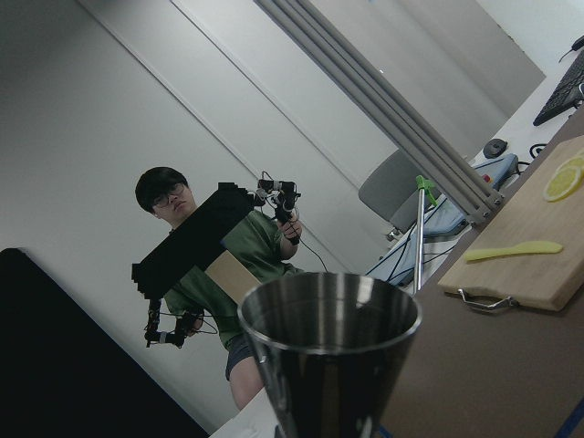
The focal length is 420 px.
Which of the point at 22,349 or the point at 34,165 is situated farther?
the point at 34,165

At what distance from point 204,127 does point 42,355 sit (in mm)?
1565

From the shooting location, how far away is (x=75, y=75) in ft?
8.298

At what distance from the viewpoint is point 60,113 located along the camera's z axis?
98.51 inches

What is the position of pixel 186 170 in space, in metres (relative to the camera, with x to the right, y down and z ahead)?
(-0.645, -0.313, 2.587)

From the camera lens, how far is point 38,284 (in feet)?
7.624

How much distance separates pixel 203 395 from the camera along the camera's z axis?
2.461 meters

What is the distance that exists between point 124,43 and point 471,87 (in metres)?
2.148

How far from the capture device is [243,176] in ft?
8.653

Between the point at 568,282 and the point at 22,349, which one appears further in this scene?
the point at 22,349

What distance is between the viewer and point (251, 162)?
2670mm

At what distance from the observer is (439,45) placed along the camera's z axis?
8.512 feet

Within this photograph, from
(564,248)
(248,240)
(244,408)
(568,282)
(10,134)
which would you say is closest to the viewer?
(568,282)

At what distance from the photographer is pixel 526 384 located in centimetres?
38.4

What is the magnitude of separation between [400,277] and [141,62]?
223.2cm

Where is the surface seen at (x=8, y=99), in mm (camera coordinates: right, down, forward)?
(-1656, -715, 2463)

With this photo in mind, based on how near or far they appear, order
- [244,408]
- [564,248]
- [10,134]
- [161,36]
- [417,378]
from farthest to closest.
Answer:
1. [161,36]
2. [10,134]
3. [244,408]
4. [417,378]
5. [564,248]

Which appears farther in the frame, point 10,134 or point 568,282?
point 10,134

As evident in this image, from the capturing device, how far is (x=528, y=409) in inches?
14.17

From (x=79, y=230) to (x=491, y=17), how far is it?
2590 mm

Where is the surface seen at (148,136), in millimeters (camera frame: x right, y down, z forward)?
(-873, -515, 2571)

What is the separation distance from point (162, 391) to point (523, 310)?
2.279 meters

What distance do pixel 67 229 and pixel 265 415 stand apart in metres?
1.861
